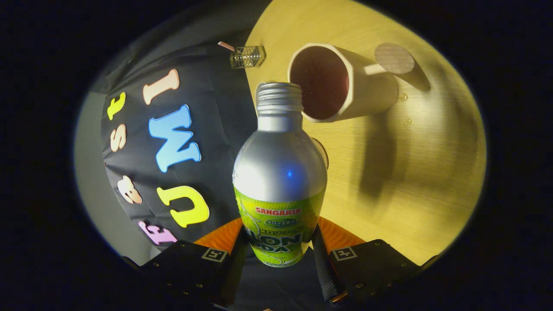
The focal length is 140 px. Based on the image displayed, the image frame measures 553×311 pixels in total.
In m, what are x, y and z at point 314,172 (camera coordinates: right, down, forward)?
(0.019, 0.007, 0.080)

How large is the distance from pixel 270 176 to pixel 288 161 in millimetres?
13

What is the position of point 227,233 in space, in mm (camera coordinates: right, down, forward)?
(-46, 71, 101)

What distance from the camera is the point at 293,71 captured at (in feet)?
0.42

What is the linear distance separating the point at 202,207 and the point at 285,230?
80.1 cm

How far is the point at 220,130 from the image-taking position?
2.160 feet

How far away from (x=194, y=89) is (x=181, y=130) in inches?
10.33

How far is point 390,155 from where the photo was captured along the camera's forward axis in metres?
0.15

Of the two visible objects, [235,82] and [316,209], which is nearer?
[316,209]

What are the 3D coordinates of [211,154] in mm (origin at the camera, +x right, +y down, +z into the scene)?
(-358, -40, 666)

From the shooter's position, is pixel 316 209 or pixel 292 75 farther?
pixel 292 75

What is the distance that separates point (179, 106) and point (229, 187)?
0.59 m

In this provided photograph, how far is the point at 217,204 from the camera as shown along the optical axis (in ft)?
2.36

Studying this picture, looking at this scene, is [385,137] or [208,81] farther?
[208,81]

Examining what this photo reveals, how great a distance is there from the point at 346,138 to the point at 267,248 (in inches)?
8.70

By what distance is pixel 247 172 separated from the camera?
0.254 feet

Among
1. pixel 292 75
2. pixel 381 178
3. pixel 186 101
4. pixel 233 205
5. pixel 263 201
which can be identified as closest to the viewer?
pixel 263 201

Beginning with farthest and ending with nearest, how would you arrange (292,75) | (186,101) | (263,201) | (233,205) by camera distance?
(233,205)
(186,101)
(292,75)
(263,201)

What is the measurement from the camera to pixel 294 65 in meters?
0.12

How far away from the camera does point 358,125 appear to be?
190 mm

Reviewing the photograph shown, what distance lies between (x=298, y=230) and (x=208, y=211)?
0.81 meters

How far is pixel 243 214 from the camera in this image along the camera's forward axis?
93mm

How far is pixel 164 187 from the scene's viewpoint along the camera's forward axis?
603mm
